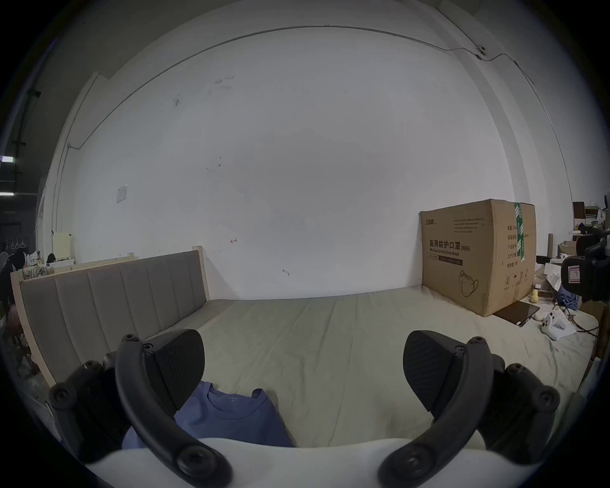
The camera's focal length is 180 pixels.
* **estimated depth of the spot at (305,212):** 109.3 cm.
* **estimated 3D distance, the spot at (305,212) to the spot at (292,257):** 29.0 cm.
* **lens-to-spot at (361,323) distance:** 69.1 cm.
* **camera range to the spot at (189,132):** 108.5 cm.
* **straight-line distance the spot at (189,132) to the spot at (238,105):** 46.0 cm.
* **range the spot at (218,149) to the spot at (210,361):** 128.1 cm.
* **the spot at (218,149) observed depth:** 109.1 cm.
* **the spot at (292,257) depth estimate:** 111.4 cm.
